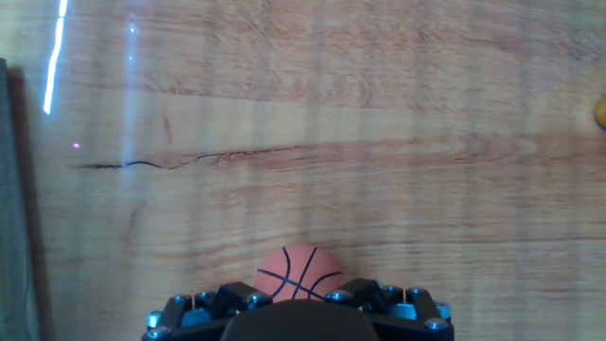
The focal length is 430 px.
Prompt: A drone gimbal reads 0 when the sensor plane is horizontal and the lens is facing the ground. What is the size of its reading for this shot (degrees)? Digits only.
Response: 6

